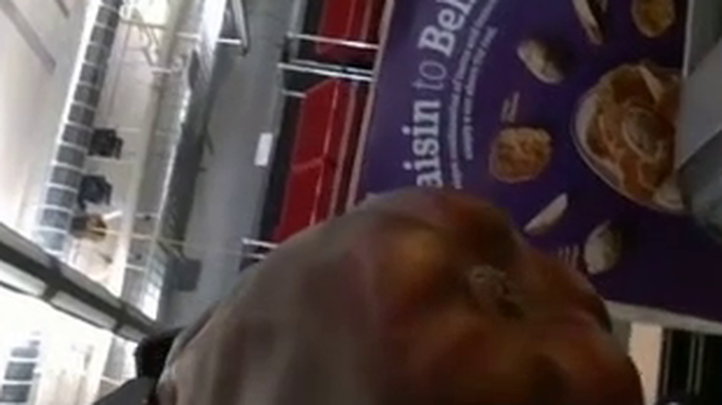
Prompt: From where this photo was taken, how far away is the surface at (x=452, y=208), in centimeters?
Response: 9.3 centimeters

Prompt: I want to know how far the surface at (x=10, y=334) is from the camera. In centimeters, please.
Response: 367.1 centimeters

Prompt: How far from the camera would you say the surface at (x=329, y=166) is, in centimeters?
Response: 428.4 centimeters

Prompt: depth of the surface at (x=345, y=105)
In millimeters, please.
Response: 4328 millimeters

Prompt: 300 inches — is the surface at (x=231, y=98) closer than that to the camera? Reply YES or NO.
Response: YES

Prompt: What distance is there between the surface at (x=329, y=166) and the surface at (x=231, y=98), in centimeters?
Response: 108.2 centimeters

